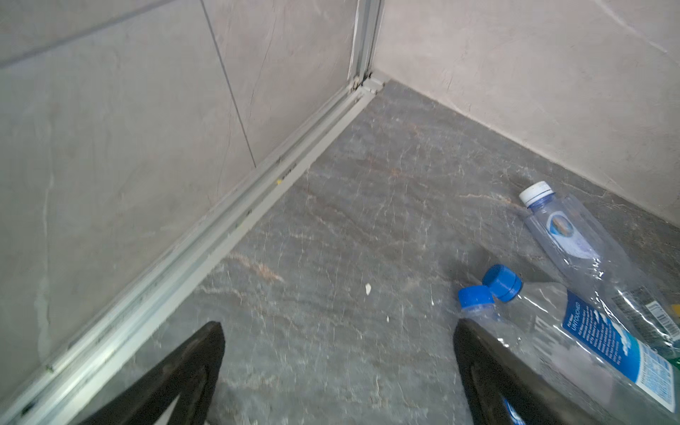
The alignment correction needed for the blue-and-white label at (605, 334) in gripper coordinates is 22.9 centimetres to the right and 9.9 centimetres down.
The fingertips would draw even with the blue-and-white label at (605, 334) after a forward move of 7.0 centimetres.
